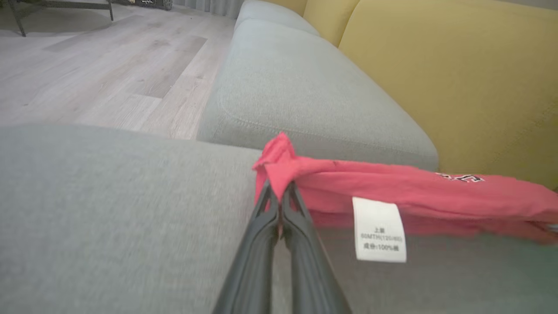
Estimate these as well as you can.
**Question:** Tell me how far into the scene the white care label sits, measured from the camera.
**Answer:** Its depth is about 10.8 centimeters.

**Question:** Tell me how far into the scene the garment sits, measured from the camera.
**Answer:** Its depth is about 12.6 centimeters.

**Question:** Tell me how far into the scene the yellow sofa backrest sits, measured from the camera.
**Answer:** Its depth is about 53.2 centimeters.

